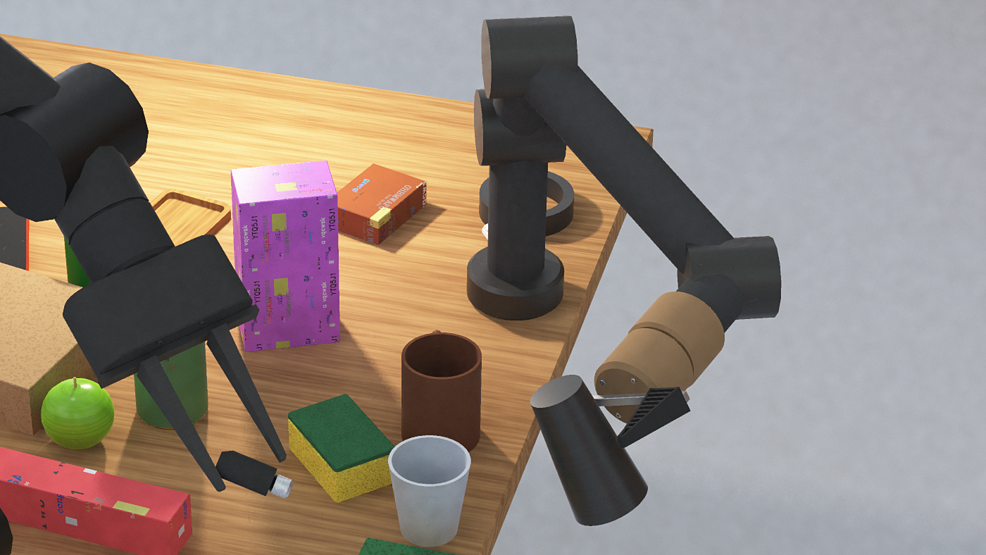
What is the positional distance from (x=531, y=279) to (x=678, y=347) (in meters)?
0.353

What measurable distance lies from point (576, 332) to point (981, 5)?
273.2 cm

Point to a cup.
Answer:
[587,453]

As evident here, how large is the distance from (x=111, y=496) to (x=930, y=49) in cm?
300.1

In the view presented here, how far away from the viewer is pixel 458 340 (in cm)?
238.9

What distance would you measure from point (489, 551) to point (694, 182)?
230.9cm

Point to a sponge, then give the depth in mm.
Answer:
(340, 447), 2327 mm

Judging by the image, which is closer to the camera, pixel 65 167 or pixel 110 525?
pixel 65 167

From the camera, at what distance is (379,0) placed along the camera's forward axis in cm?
508.1

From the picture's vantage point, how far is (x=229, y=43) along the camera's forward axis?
4.929 meters

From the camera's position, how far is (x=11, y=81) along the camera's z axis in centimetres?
184.0

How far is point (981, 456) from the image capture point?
3.925m

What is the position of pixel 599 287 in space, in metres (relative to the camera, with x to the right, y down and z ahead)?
(0.173, 0.015, 4.279)

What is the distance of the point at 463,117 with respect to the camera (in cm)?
288.5

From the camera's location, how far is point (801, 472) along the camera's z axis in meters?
3.886

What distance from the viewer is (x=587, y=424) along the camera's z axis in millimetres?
2152

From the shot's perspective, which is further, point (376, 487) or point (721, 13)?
point (721, 13)

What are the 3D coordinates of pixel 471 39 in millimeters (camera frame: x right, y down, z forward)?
(-40, -449, 4960)

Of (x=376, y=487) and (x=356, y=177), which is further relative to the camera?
(x=356, y=177)
